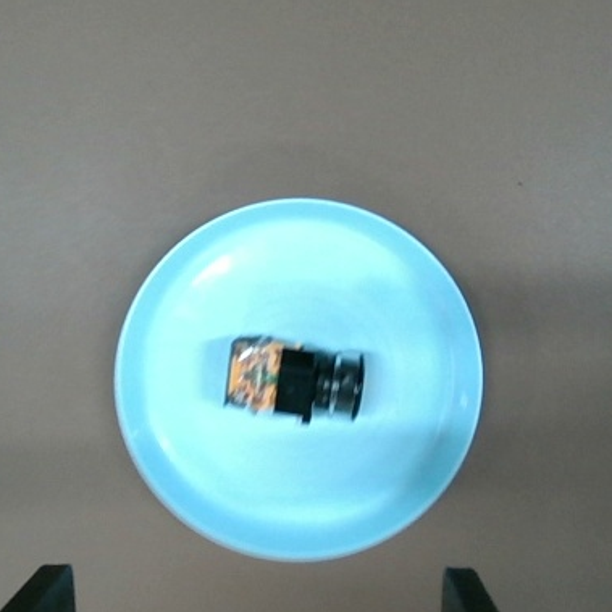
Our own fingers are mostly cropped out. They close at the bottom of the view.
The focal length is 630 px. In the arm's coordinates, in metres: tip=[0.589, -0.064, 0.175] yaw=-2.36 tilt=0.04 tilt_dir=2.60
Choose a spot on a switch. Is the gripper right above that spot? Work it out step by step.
Switch: at (289, 380)
Going straight down, the gripper lands at: (275, 441)
Error right in the picture ~ 0.008 m
Error up in the picture ~ 0.037 m
Picture right, in the arm's axes = (cos(yaw), sin(yaw)) = (cos(-2.36), sin(-2.36)) = (-0.710, -0.704)
Picture up, in the arm's axes = (-sin(yaw), cos(yaw)) = (0.704, -0.710)
Move = error right * picture right + error up * picture up = 0.008 * (-0.710, -0.704) + 0.037 * (0.704, -0.710) = (0.020, -0.032) m
Goal = tip + move = (0.589, -0.064) + (0.020, -0.032) = (0.609, -0.096) m
Length of the move = sqrt(0.020**2 + (-0.032)**2) = 0.038 m
Lined up (within 0.02 m)? 0.038 >= 0.02, so no
